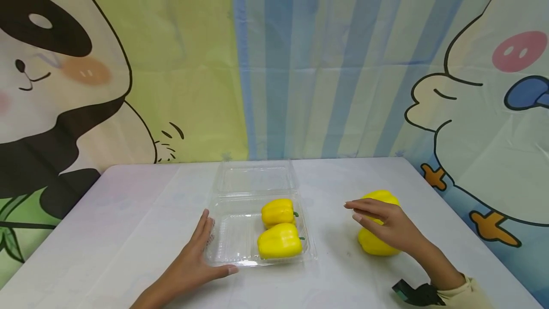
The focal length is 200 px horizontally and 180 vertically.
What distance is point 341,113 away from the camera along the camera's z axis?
1.908 feet

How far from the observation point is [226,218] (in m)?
0.496

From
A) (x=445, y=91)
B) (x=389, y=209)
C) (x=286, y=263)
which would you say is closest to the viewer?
(x=389, y=209)

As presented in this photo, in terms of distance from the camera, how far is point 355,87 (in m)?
0.537

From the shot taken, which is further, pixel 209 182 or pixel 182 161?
pixel 182 161

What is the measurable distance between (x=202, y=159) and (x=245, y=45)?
15.73 inches

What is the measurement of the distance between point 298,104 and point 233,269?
436 millimetres

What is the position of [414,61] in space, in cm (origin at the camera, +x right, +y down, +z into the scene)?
(35.9, -26.9, 52.2)

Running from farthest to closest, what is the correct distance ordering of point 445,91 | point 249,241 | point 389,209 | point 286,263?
point 445,91 > point 249,241 > point 286,263 > point 389,209

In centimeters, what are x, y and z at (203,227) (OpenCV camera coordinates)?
(-14.6, 16.2, 40.4)

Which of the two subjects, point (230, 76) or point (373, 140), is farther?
point (373, 140)

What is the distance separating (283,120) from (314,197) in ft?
0.829

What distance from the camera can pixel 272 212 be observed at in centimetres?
43.9

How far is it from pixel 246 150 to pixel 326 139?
0.852ft

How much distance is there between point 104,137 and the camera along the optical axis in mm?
594

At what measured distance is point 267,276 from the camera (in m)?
0.392

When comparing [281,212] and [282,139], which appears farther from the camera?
[282,139]

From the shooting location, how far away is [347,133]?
634mm

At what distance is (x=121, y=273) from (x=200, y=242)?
0.640 ft

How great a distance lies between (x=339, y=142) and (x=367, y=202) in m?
0.309

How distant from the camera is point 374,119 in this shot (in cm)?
61.4

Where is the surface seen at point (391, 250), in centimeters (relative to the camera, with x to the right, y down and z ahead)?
(24.5, 22.6, 42.8)

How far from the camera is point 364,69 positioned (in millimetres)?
512
